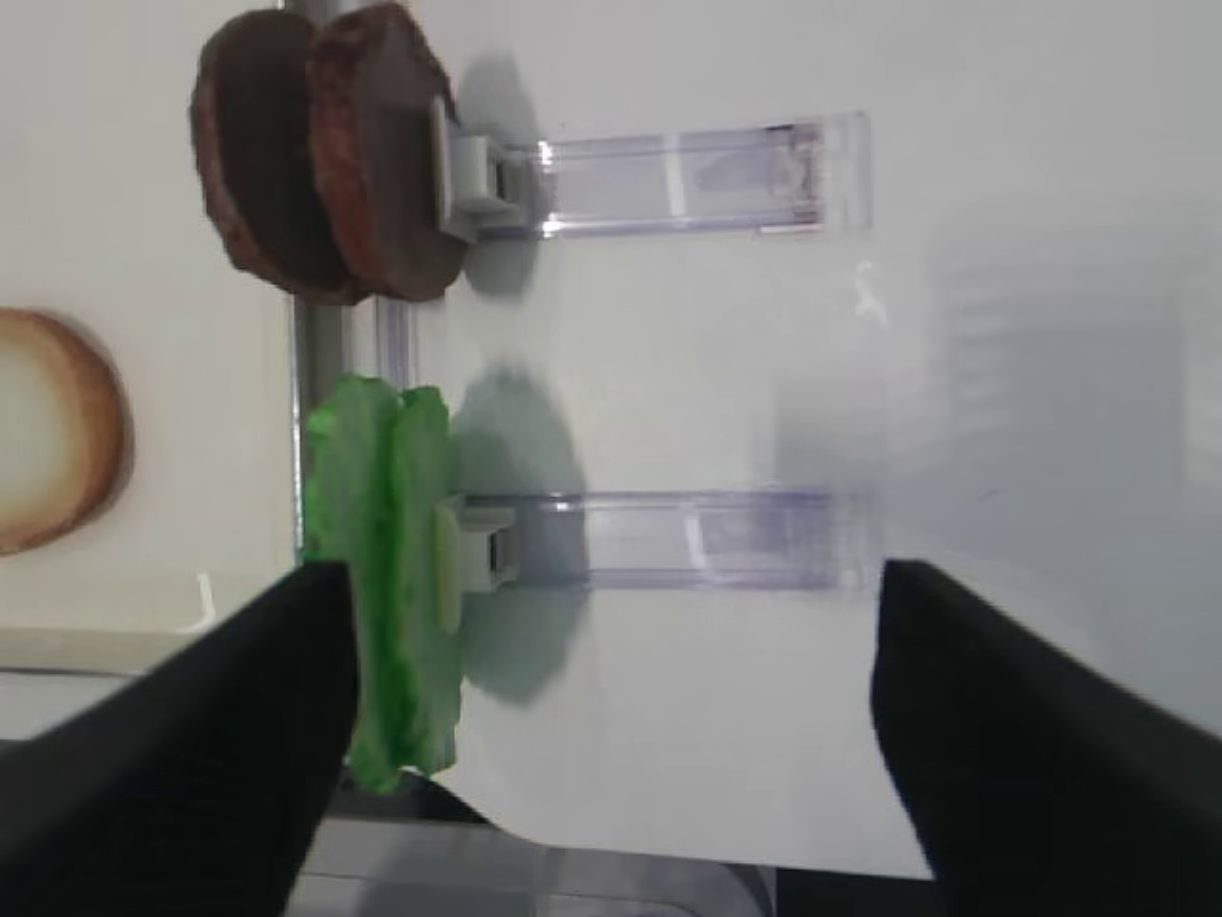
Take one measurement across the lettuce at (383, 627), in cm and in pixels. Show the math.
Actual size ≈ 11.2 cm
Edge pixels: (370, 380), (392, 788)
Size in the image = sqrt((392 - 370)^2 + (788 - 380)^2) = 409 px
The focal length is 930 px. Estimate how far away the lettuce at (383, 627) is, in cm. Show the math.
Depth = focal length * actual size / size in the image = 930 * 11.2 / 409 = 25.5 cm
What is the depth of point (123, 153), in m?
0.362
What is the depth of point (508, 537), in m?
0.332
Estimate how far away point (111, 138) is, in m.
0.363
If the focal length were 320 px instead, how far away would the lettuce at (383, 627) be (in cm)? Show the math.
Depth = focal length * actual size / size in the image = 320 * 11.2 / 409 = 8.8 cm
